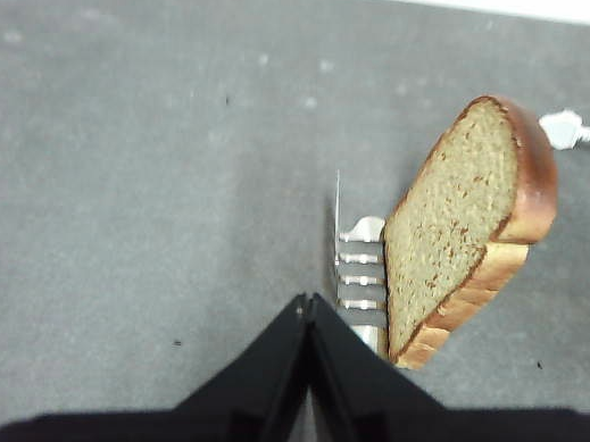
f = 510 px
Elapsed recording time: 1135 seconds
(1) Camera-to-spot at <414, 194> range? Give it in inches.
Solution: Maybe 12.8 inches.
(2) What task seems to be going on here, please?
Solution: The gripper seems to be handling a slice of bread, either placing it in a metal holder or taking it out.
(3) With the spot at <338, 420> as zero, what's the depth of the spot at <429, 109>? Give it in inches.
Solution: Close to 16.3 inches.
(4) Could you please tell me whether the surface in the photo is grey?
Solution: Yes, the surface is grey.
(5) Quick check: how far is the point near <357, 274> from the spot at <190, 331>? Give it in inches.
Solution: Around 4.5 inches, point to point.
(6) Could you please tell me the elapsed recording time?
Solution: 1135 seconds
(7) what depth is the spot at <414, 288> at
Give it in inches.
Solution: That's 11.4 inches.
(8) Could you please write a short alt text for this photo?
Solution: A slice of bread leans on a metal rack-like holder on a grey surface, with a dark gripper at the bottom edge.
